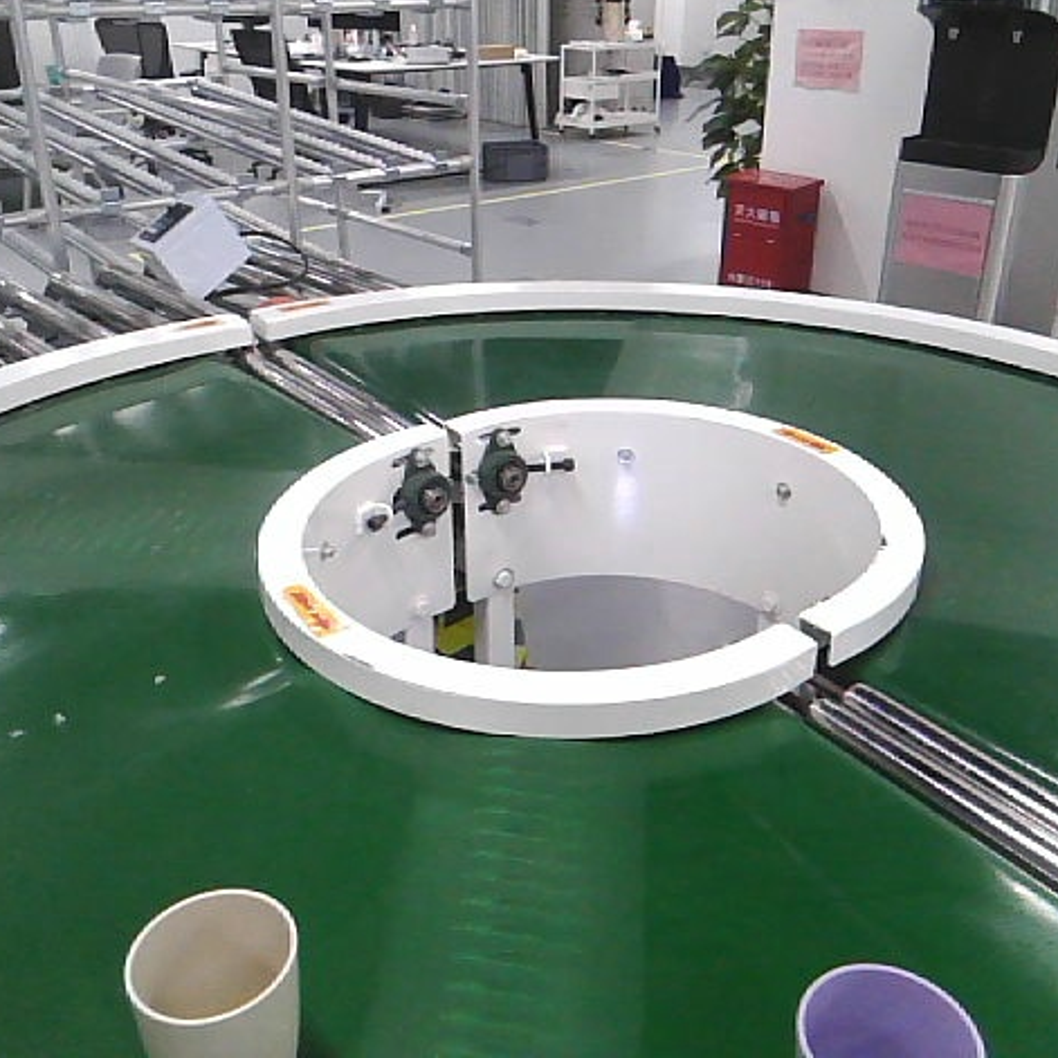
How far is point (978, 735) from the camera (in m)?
0.850
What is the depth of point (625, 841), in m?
0.735
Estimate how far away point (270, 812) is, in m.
0.762
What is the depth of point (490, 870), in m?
0.707
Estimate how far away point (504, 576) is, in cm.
137.7
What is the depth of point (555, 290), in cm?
180.6
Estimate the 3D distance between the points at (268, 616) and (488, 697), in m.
0.256
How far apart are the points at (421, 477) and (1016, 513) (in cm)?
64.3
